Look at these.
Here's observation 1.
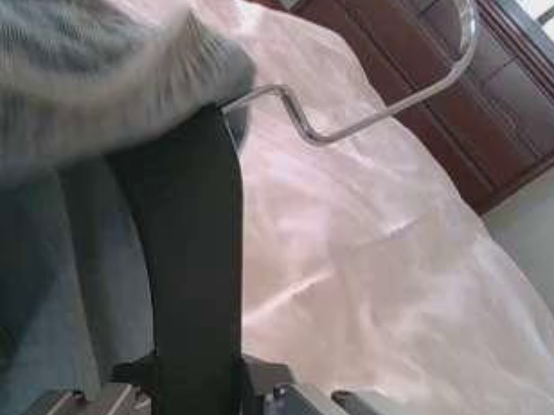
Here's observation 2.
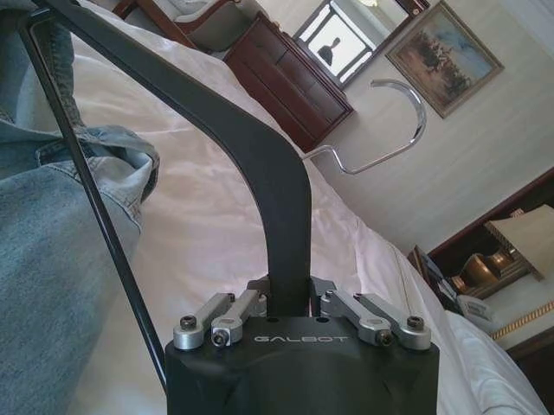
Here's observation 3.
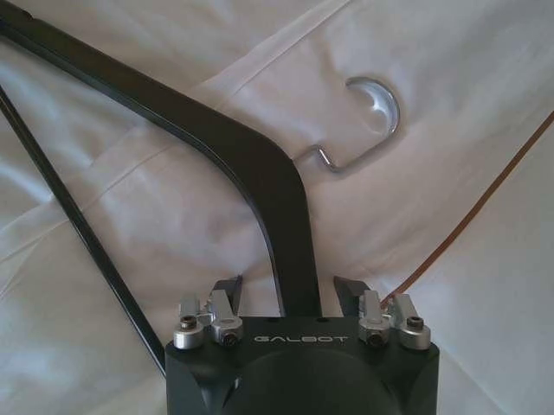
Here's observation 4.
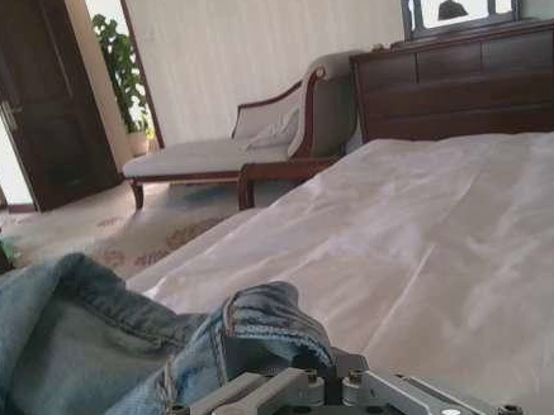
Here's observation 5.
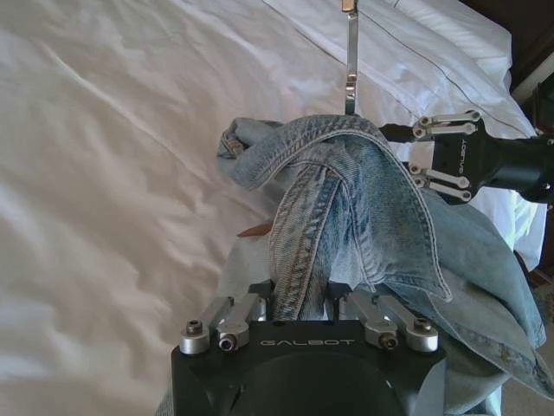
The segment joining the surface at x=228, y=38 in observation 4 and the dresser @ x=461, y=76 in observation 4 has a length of 201 cm.
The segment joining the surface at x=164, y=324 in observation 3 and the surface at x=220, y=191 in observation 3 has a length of 9 cm.
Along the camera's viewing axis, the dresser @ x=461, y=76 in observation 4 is 283 cm out.
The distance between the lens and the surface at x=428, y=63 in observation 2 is 310 cm.
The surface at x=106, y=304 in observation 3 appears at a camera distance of 19 cm.
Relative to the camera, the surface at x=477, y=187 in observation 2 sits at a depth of 329 cm.
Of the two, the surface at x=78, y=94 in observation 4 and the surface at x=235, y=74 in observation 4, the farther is the surface at x=78, y=94 in observation 4.
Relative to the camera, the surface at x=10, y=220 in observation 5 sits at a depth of 36 cm.
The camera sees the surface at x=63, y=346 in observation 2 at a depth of 25 cm.
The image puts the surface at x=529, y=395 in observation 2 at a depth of 129 cm.
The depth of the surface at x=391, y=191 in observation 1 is 103 cm.
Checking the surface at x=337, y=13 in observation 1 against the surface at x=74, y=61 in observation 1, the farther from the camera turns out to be the surface at x=337, y=13 in observation 1.
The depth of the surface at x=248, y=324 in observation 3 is 14 cm.
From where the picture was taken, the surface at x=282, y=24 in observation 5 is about 86 cm away.
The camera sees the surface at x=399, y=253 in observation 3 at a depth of 22 cm.
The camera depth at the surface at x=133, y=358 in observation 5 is 33 cm.
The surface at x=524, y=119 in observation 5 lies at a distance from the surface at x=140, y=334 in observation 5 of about 119 cm.
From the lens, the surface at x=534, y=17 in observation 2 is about 282 cm away.
